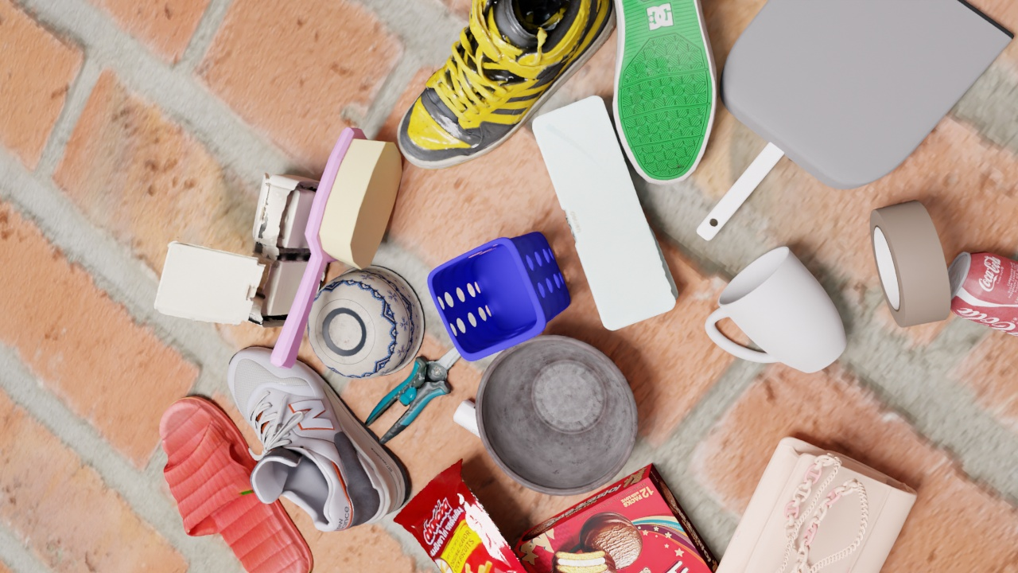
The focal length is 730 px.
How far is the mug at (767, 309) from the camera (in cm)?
61.2
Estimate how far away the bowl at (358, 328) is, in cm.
72.0
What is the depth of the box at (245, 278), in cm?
67.0
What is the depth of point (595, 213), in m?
0.603
